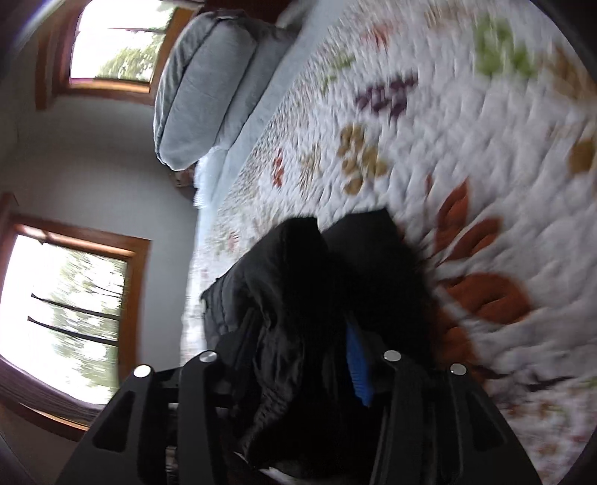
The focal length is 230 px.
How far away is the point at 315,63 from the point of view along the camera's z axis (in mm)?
373

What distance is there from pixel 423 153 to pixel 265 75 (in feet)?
2.649

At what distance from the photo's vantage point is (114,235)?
1.518m

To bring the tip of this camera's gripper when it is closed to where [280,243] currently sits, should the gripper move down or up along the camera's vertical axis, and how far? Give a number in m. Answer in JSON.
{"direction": "up", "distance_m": 0.042}

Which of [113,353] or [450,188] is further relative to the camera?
[113,353]

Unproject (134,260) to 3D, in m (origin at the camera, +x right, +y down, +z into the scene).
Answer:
(-1.374, 0.051, 1.563)

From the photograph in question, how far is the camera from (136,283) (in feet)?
4.926

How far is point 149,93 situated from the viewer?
142.9 centimetres

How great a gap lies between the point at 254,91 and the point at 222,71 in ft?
0.525

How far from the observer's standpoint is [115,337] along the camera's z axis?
1.286 metres

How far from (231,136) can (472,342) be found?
108.0 cm

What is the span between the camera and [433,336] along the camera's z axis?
0.126m

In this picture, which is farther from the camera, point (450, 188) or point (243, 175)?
point (243, 175)

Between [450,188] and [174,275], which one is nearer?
[450,188]

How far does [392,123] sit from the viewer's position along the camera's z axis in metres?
0.180

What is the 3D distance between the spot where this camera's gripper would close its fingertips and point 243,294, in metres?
0.050

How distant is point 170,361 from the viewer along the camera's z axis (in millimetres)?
1405

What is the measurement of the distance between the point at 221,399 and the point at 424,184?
180 millimetres

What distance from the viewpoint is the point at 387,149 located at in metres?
0.185

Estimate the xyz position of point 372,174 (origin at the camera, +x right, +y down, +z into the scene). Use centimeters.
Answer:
(6.9, -7.5, 19.9)

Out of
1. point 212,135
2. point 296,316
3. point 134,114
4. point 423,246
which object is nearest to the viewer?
point 296,316

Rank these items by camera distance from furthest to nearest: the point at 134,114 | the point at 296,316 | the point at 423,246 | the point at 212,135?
the point at 134,114 → the point at 212,135 → the point at 423,246 → the point at 296,316

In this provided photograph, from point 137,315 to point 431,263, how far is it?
1.895m

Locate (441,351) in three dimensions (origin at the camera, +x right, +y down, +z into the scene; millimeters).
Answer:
(92, 63, 117)

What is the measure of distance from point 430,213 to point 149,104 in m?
2.523

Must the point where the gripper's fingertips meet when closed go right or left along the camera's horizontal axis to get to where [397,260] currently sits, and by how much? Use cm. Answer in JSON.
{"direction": "right", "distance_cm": 6.4}

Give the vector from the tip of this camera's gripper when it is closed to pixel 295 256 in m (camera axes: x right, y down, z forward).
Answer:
(-0.003, -0.035, -0.001)
